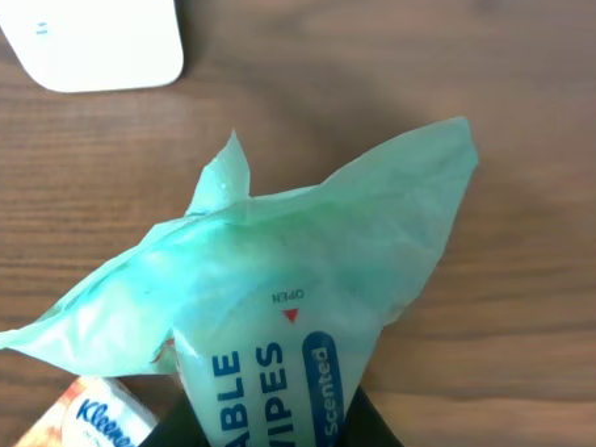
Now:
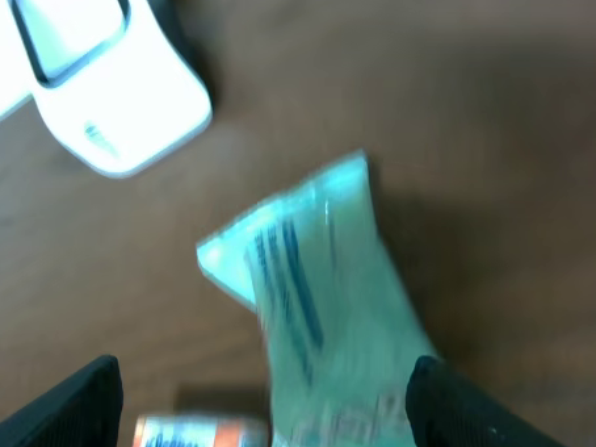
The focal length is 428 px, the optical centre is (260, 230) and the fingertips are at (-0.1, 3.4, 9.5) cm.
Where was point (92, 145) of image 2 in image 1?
[39, 47]
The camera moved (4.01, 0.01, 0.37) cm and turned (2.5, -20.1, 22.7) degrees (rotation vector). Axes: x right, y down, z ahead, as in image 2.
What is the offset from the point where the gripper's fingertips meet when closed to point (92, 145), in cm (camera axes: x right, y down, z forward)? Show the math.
In image 1: (39, 47)
Lens distortion: small
Without the rotation = (39, 47) rotated by (-2.5, 20.1, -22.7) degrees = (163, 148)
Shift in x = 163 − 92 = 71 px
Pixels from centre = 163 − 260 = -97 px
Depth = (focal length × move right − pixels from centre × move ahead) / shift = (428 × 4.01 − (-97) × 0.37) / 71 = (1716.28 − (-35.89)) / 71 = 1752.17 / 71 = 24.7 cm
Right of the camera = (x − centre x) × depth / focal length = (92 − 260) × 24.7 / 428 = -9.7 cm
Down from the camera = (y − centre y) × depth / focal length = (145 − 230) × 24.7 / 428 = -4.9 cm
From the fingertips = (right, down, depth) − fingertips = (-9.7, -4.9, 24.7) − (-0.1, 3.4, 9.5) = (-9.6, -8.3, 15.2) cm
Between the fingers? no
